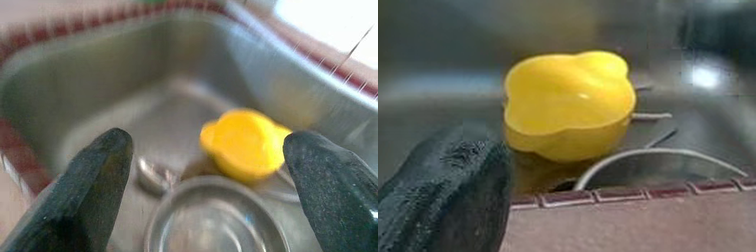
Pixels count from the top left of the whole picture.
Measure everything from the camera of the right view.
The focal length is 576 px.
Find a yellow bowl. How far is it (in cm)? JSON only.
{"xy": [569, 101], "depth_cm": 47.1}
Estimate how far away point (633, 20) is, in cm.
53.1
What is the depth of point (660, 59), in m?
0.56
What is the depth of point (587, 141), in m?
0.45
